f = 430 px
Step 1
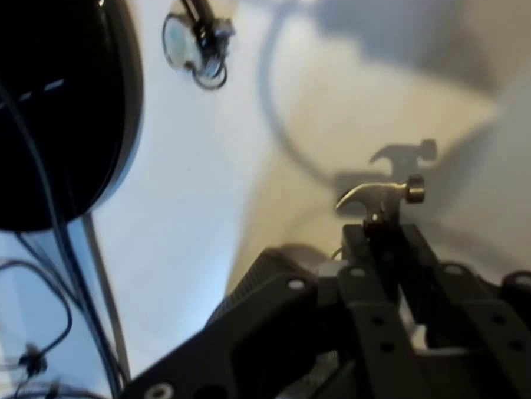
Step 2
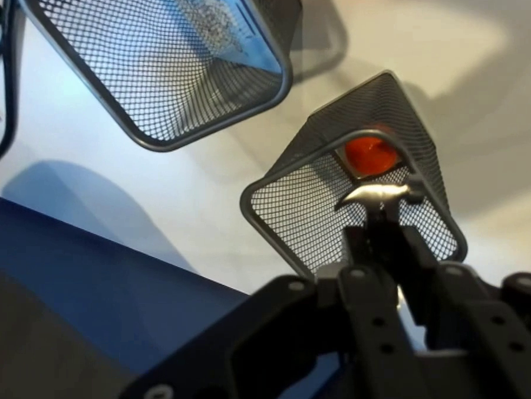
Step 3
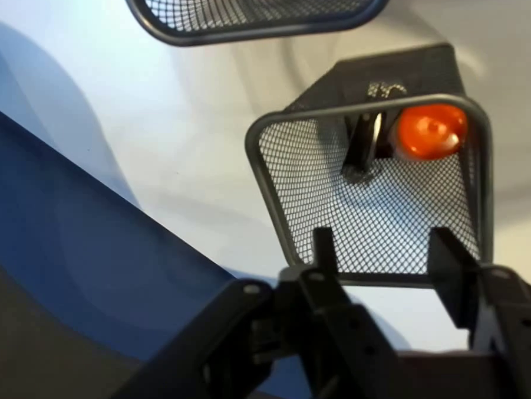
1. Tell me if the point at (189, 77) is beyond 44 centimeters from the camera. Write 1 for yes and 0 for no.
0
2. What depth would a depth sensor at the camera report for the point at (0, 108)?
38.7 centimeters
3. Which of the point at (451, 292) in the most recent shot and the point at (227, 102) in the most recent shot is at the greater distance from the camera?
The point at (227, 102) in the most recent shot
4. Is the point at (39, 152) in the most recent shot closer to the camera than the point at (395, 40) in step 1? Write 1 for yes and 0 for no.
0
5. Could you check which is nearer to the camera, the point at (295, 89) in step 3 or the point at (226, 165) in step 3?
The point at (295, 89) in step 3
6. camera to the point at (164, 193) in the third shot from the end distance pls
27.6 centimeters
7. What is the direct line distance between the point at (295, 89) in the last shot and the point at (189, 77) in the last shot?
7.8 centimeters
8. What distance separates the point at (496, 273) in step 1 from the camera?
24.5 centimeters
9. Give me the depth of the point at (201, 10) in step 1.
21.6 centimeters
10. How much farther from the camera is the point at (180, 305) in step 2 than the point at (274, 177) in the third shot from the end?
15.7 centimeters
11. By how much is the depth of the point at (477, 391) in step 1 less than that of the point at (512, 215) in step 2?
24.7 centimeters
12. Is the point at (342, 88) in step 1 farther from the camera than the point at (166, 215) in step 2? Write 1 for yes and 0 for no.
0
